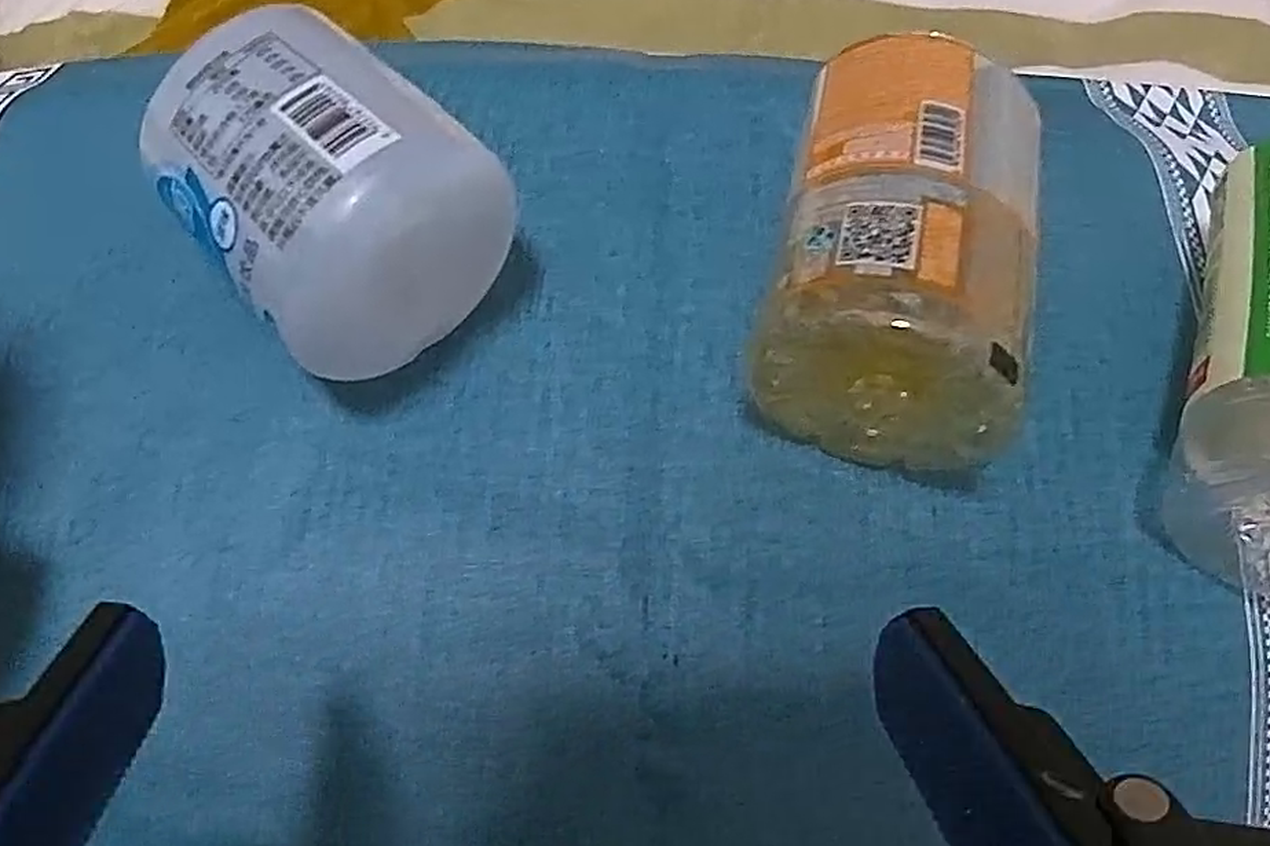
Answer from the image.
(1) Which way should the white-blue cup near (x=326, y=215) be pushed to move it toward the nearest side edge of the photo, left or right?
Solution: left
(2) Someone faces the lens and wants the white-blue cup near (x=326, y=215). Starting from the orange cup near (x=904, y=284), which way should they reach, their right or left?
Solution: right
